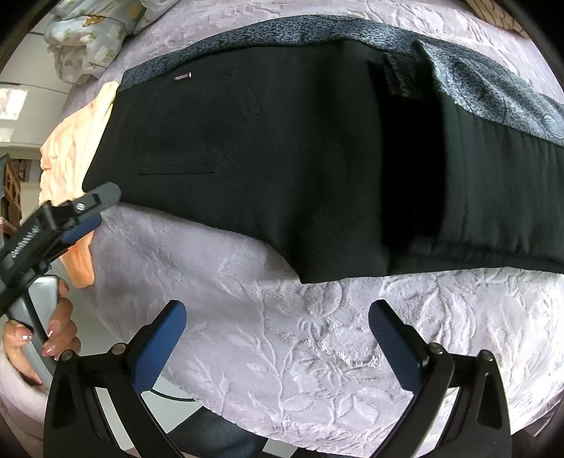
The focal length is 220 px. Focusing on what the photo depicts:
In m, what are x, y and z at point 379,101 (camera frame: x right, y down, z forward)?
(0.067, -0.090, 0.107)

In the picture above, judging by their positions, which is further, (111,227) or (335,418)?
(111,227)

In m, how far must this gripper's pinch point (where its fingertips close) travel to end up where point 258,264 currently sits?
0.034

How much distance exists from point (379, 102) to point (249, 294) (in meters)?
0.164

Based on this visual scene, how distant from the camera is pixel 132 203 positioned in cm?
18.4

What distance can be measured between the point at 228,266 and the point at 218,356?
90 millimetres

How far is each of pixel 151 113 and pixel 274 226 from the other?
0.173 meters

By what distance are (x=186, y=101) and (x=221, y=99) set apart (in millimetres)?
38

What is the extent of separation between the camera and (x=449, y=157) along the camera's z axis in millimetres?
74

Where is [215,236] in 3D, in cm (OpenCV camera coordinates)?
(-4.7, -0.3, 16.3)

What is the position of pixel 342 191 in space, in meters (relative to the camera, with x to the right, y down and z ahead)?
(0.039, -0.028, 0.119)

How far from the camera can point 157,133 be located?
0.162m

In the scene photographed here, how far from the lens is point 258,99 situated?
0.135 m

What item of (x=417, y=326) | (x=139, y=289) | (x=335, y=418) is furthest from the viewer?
(x=139, y=289)

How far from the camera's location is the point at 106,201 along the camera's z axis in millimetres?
124

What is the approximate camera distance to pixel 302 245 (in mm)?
127

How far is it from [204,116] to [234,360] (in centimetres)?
21.0

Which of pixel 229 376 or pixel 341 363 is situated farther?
pixel 229 376

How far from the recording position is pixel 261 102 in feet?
0.442

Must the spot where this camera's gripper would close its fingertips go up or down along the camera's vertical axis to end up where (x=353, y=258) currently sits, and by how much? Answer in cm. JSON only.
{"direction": "up", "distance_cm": 2.7}

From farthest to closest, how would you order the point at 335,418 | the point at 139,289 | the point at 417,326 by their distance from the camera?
the point at 139,289 → the point at 335,418 → the point at 417,326

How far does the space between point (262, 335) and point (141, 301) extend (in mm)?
145

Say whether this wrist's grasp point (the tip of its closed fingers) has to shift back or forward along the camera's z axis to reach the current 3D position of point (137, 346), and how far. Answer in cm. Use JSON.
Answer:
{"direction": "back", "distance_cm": 6.3}

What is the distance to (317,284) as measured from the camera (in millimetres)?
141

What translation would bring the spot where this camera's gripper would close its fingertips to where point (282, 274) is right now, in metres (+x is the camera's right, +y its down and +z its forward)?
(0.004, -0.013, 0.020)

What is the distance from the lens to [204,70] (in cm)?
14.2

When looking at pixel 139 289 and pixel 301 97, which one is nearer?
pixel 301 97
